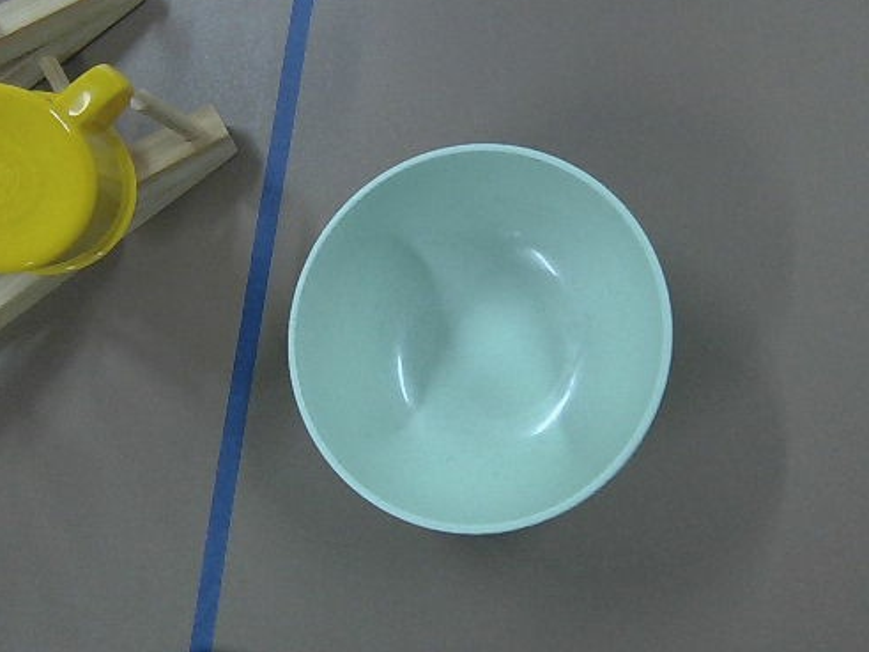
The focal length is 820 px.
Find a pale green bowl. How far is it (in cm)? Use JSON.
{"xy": [478, 323], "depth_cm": 33.6}
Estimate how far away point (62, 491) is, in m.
0.377
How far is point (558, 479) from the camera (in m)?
0.287
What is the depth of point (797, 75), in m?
0.325
